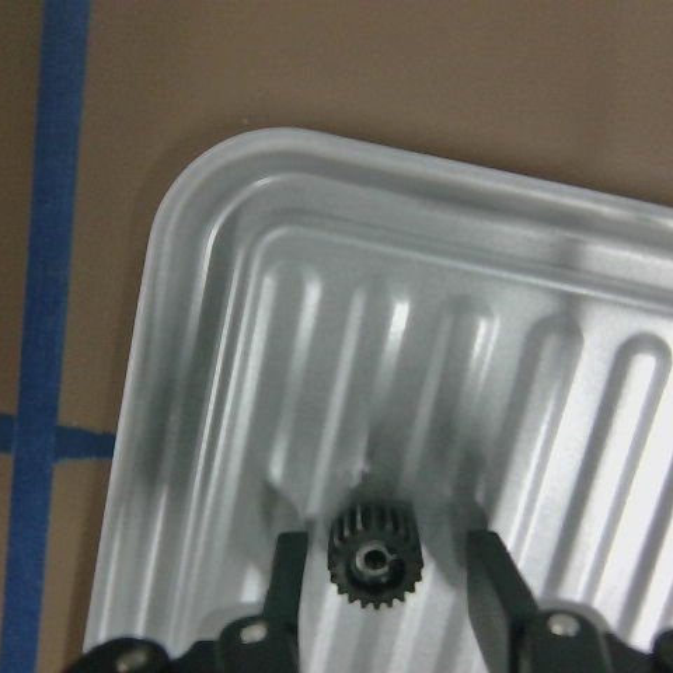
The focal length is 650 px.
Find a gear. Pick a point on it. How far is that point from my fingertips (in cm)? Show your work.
Where the fingertips would meet: pixel (387, 571), depth ~ 16.0 cm
Gear: pixel (375, 561), depth ~ 14.8 cm
Ahead = object depth - fingertip depth = 14.8 - 16.0 = -1.2 cm
Right of the fingertips ~ -0.4 cm
Down from the fingertips ~ -0.7 cm
Distance = sqrt(ahead**2 + right**2 + down**2) = sqrt((-1.2)**2 + (-0.4)**2 + (-0.7)**2) = 1.4 cm
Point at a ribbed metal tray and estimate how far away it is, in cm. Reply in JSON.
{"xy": [547, 358], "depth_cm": 14.7}
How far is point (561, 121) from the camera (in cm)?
14.0
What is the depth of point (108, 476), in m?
0.158
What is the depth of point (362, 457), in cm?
15.3
